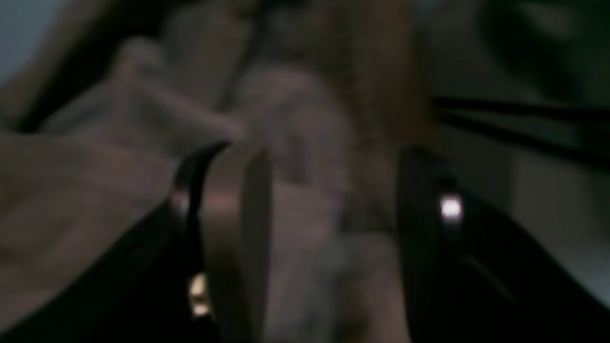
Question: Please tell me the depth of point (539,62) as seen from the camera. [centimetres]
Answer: 15.1 centimetres

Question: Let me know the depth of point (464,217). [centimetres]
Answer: 8.2 centimetres

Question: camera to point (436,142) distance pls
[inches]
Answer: 6.2 inches

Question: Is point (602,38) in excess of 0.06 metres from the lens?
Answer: Yes

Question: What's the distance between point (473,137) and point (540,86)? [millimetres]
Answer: 26 millimetres

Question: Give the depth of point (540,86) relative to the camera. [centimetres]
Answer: 15.0 centimetres

